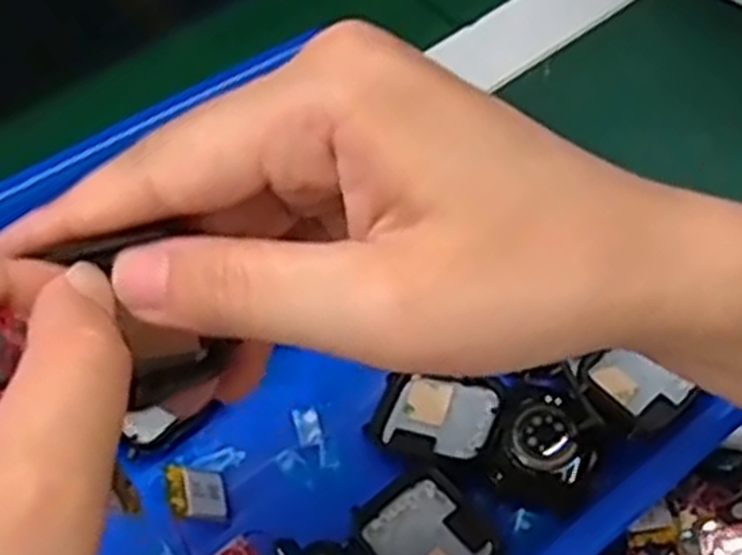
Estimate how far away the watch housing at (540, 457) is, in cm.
33.2
